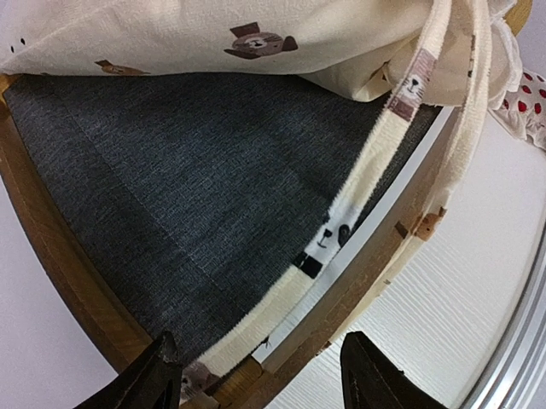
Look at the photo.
What distance separates point <16, 247> from point <245, 271>?
(1) 26.0 centimetres
(2) 15.1 centimetres
1
In this picture, how far from the camera is point <16, 247>?
(1) 22.8 centimetres
(2) 36.1 centimetres
(3) 14.4 centimetres
(4) 9.1 centimetres
1
Can you estimate how far point <245, 89> is from point <120, 265>?
(1) 8.4 centimetres
(2) 16.5 centimetres
2
Compute the depth of point <245, 271> in camera coordinates.
(1) 26.5 centimetres
(2) 17.0 centimetres
2
Between point <399, 227> and point <245, 89>, how much farther out is the latter?
(1) 16.0 centimetres
(2) 3.6 centimetres
(3) 33.6 centimetres
(4) 7.6 centimetres
4
What's the distance from my viewpoint to point <200, 389>?
(1) 10.1 centimetres
(2) 7.2 centimetres
1
For the log: distance between point <399, 227> and point <267, 45>?
(1) 11.8 centimetres
(2) 42.6 centimetres
(3) 22.4 centimetres
1
